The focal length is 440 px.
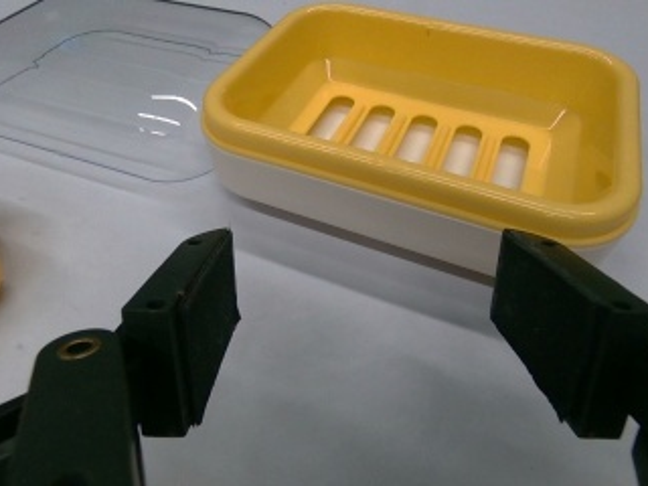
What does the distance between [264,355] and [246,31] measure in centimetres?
19.2

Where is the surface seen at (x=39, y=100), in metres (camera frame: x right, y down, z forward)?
(-0.133, -0.067, 0.204)

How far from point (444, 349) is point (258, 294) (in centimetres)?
5.7

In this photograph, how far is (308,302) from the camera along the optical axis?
13.4 centimetres

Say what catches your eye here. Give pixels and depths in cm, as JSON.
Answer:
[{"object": "yellow soap dish", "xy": [426, 132], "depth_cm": 17.3}]

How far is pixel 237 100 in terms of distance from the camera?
0.482 feet

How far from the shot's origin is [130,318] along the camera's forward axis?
6.8cm

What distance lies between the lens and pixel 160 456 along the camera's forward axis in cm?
10.7

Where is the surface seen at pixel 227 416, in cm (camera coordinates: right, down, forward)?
(-2.5, 4.5, 11.3)

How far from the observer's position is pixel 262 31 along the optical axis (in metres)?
0.242

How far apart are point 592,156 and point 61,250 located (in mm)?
175

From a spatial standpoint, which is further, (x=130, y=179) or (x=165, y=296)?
(x=130, y=179)

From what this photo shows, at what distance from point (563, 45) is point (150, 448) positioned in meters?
0.183

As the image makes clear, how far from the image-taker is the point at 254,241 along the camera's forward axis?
149 millimetres

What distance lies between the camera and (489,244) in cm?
11.7

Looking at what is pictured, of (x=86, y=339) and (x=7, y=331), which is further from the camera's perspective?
(x=7, y=331)

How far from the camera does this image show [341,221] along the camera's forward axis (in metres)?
0.136

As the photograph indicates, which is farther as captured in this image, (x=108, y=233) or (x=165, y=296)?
(x=108, y=233)
